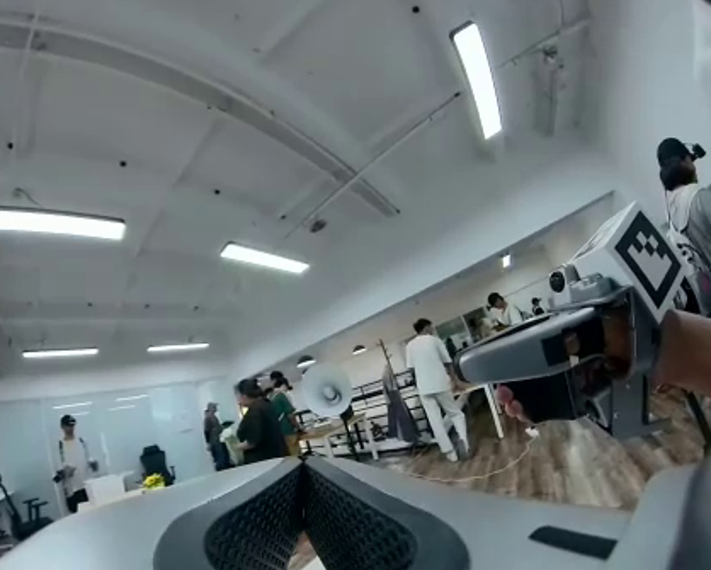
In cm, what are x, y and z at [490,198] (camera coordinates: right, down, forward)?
(180.9, -117.9, 336.0)

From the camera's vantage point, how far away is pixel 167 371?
4.42m

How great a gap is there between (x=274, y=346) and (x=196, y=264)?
2.33 metres

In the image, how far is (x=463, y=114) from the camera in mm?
2748

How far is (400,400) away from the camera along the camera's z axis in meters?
3.27

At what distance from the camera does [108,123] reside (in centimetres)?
138.2

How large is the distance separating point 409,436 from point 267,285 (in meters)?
3.89

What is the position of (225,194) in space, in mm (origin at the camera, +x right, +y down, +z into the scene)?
(-1454, -1098, 2713)

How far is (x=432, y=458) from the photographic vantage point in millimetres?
2813

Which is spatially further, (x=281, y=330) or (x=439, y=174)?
(x=281, y=330)

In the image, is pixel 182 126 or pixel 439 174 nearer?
pixel 182 126

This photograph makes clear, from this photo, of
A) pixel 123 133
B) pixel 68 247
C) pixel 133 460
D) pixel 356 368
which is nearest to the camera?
pixel 123 133

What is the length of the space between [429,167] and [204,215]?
2968 millimetres

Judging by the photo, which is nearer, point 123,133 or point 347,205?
point 123,133

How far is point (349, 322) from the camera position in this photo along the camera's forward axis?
4239 mm

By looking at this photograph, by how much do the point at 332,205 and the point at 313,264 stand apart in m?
1.42

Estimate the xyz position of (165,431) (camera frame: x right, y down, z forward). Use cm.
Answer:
(-377.2, 289.7, 373.4)

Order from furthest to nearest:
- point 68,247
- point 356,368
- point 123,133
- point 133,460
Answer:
point 356,368 > point 133,460 > point 68,247 > point 123,133

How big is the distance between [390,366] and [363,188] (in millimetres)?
2384

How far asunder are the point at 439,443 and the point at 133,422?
5.36 meters

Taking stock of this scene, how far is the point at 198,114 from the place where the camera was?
179.0cm

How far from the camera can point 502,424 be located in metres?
3.07

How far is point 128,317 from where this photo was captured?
3.62 meters
